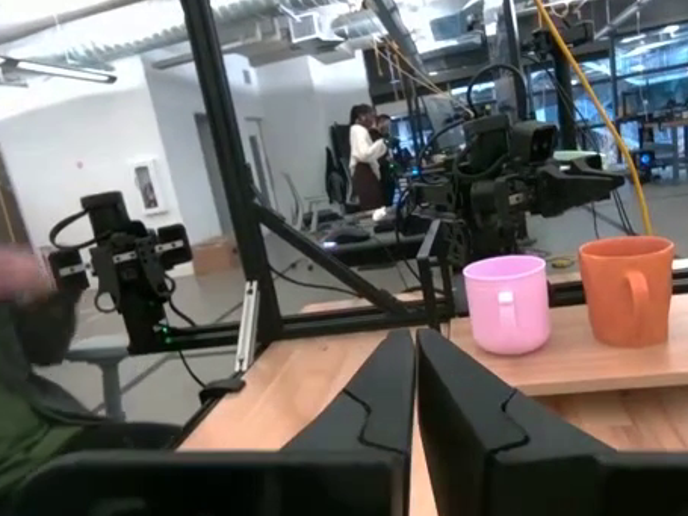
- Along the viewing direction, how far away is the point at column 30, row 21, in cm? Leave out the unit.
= 448.6
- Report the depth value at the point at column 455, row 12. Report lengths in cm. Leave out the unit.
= 486.9
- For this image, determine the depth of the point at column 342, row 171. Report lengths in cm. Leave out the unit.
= 531.4
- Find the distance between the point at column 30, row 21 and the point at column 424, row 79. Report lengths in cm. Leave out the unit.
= 361.0
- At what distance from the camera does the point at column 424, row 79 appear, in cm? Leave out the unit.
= 494.4
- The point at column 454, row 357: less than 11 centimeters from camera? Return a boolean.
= true
